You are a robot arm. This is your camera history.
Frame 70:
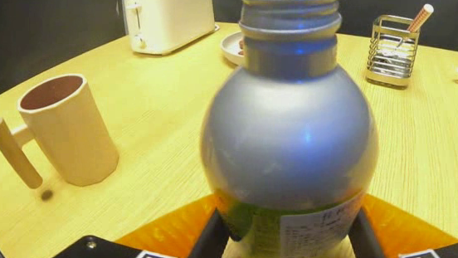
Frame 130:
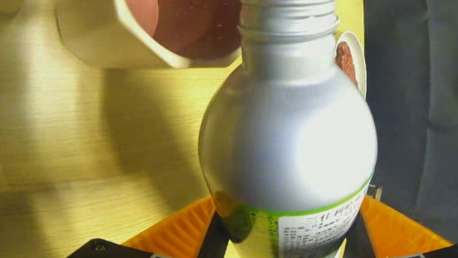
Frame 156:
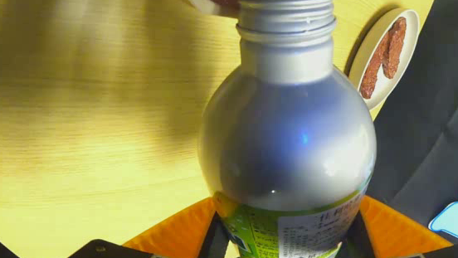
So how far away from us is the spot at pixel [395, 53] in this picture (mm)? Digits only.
403

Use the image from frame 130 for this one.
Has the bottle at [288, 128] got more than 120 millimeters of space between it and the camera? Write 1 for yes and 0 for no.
0

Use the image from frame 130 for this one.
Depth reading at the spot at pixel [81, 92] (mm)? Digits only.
182

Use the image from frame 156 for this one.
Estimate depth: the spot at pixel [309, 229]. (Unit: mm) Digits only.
88

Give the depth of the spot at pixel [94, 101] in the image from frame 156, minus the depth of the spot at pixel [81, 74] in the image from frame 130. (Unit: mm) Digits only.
35

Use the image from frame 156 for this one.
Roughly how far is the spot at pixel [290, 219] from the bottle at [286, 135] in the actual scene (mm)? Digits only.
35

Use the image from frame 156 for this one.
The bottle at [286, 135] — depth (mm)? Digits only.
71

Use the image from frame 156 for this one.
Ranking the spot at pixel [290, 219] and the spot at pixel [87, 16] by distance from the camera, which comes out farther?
spot at pixel [87, 16]

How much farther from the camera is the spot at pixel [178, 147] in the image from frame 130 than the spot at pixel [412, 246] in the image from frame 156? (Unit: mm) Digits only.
169

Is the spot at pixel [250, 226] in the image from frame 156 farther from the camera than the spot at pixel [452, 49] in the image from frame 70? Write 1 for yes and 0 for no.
0

